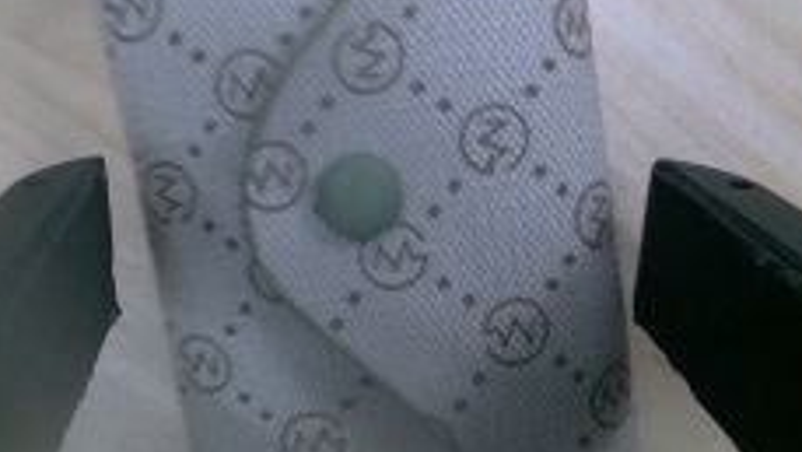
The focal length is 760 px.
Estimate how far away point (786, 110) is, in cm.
11.4
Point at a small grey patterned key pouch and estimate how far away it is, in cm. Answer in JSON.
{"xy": [390, 197], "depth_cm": 9.0}
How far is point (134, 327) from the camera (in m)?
0.124
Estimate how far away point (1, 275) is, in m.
0.069
